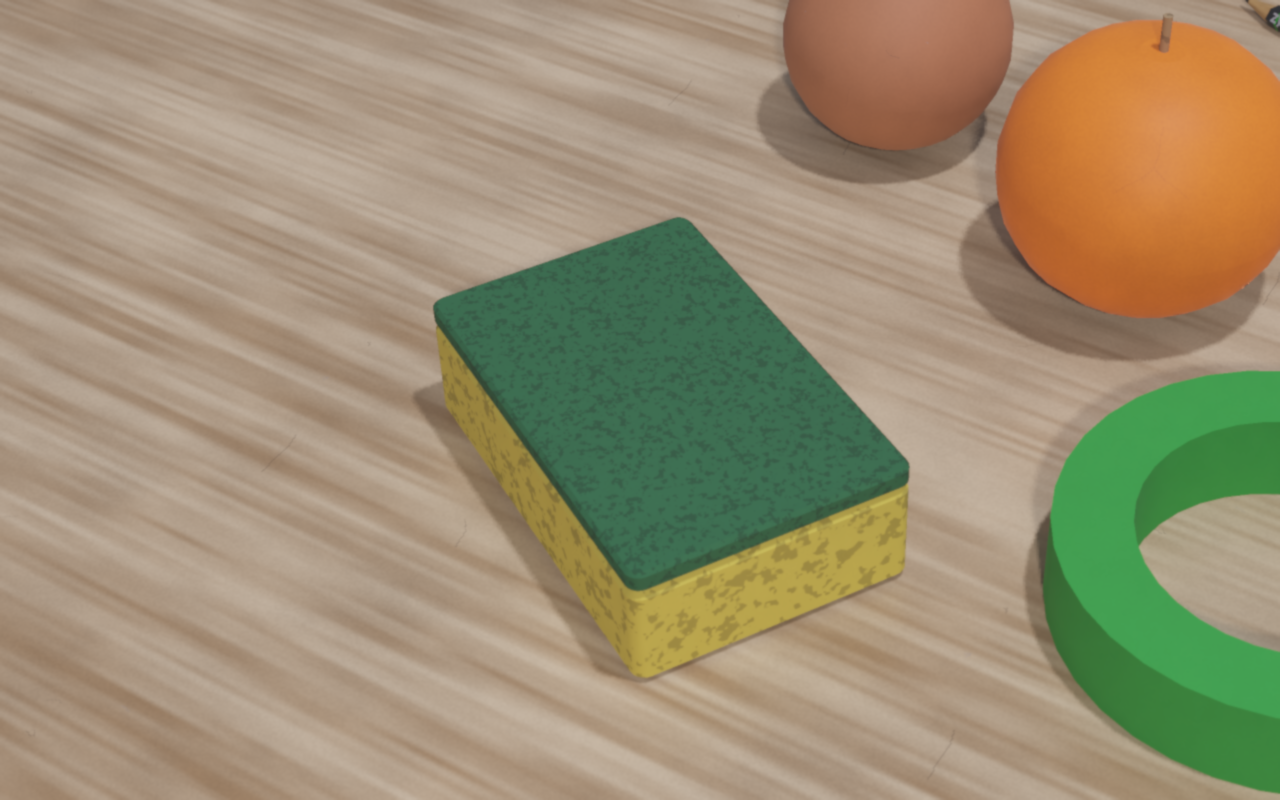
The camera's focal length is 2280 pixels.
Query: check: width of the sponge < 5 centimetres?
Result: No
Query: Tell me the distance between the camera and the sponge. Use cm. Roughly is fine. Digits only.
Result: 53
